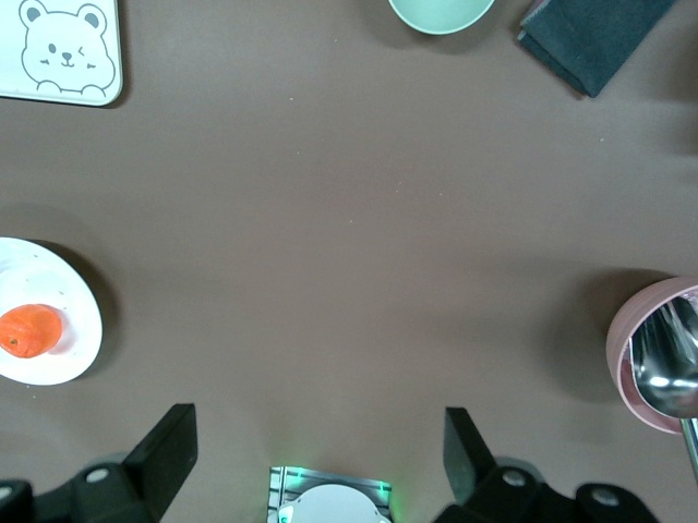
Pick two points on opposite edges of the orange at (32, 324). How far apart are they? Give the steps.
Actual span ≈ 7.3 cm
Endpoints: (32, 304), (32, 357)
Span in pixels = 357 − 304 = 53 px
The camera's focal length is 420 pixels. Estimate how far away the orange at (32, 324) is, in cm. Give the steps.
Depth = focal length × actual span ÷ span in pixels = 420 × 7.3 ÷ 53 = 57.8 cm
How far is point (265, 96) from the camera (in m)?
0.503
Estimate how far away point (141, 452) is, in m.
0.117
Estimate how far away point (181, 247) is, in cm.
56.9
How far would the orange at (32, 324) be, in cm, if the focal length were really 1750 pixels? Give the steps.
Depth = focal length × actual span ÷ span in pixels = 1750 × 7.3 ÷ 53 = 241.0 cm
